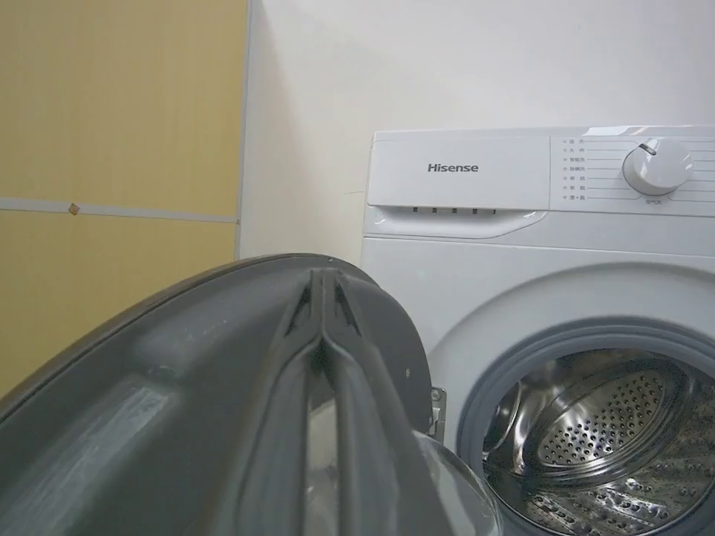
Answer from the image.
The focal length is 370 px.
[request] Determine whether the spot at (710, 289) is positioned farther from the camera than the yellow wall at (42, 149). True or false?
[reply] False.
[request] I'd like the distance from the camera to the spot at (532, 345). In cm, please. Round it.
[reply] About 42 centimeters.
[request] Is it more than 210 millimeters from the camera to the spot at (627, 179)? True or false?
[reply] True.
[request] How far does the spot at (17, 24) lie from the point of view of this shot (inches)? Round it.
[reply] About 20 inches.
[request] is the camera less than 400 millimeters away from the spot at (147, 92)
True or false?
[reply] False.
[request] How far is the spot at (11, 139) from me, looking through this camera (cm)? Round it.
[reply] Roughly 52 centimeters.
